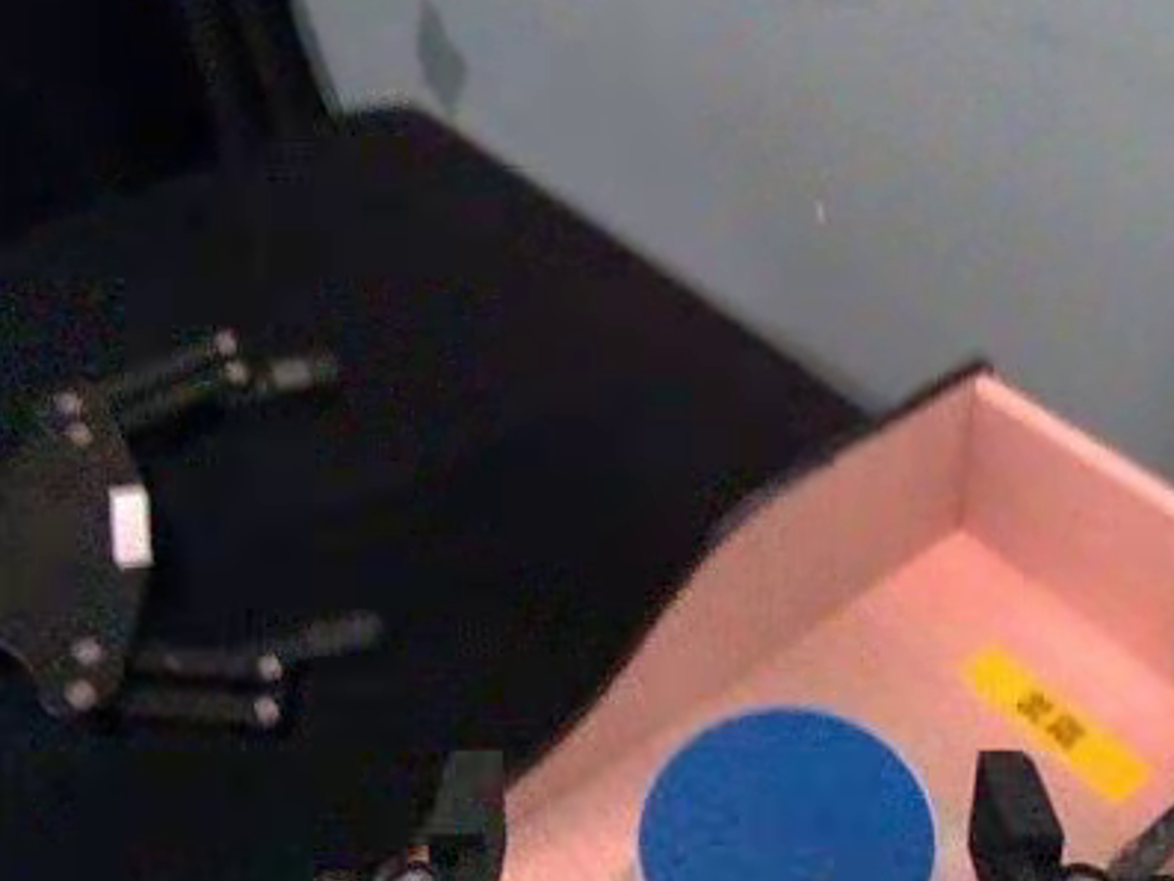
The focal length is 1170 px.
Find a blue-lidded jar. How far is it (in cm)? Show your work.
Pixel: (785, 849)
Edges: (639, 860), (934, 867)
Apparent span = √((934 - 639)² + (867 - 860)²) = 295 px
Physical span ≈ 5.1 cm
Distance from the camera = focal length · physical span / apparent span = 1170 · 5.1 / 295 = 20.2 cm
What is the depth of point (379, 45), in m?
0.769
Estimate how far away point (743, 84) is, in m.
0.469
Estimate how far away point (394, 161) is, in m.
0.699
